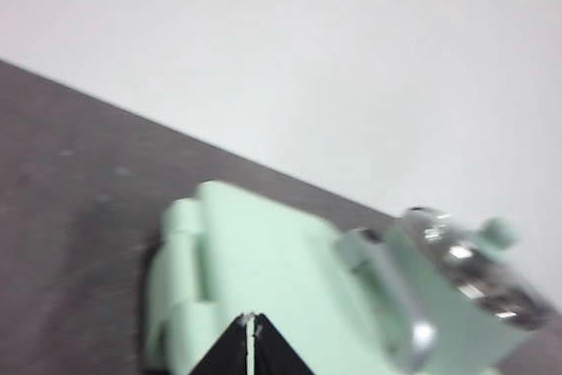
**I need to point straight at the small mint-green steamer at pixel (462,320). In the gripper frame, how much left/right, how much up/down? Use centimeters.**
right 17.5cm, then down 13.9cm

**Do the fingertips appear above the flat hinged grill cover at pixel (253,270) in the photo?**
no

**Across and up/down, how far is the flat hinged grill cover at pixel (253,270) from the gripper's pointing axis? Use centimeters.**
right 0.1cm, then down 8.3cm

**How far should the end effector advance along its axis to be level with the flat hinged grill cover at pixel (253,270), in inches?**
~7.9in

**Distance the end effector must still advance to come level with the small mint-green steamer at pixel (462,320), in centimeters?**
~21.9cm

